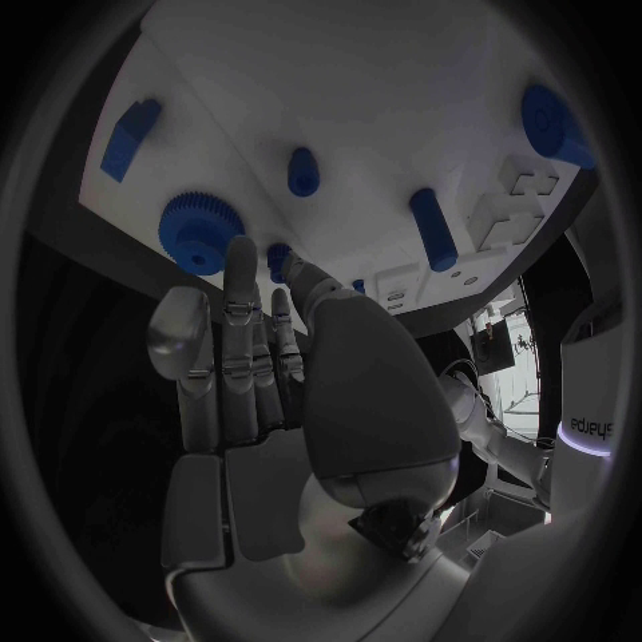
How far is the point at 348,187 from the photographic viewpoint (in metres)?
0.09

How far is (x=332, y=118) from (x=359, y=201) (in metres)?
0.04

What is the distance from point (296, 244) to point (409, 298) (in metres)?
0.20

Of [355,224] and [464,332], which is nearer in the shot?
[355,224]

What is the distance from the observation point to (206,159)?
6.6 centimetres

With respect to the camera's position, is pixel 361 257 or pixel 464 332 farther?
pixel 464 332

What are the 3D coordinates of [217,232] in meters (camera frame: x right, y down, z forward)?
(-0.060, -0.043, 0.097)

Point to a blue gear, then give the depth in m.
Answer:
(198, 232), 0.090 m

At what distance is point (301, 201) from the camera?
90 millimetres

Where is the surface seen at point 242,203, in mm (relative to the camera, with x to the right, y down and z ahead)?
(-43, -55, 94)

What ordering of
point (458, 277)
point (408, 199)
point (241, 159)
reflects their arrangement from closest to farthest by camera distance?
point (241, 159), point (408, 199), point (458, 277)

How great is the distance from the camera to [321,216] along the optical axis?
102 millimetres

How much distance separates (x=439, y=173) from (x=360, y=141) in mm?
49

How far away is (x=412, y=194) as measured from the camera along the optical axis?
8.7 centimetres

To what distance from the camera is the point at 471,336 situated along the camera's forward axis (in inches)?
53.26

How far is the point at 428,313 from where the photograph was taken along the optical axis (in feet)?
1.19

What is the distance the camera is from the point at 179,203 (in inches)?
3.05

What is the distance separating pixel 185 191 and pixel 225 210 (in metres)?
0.03
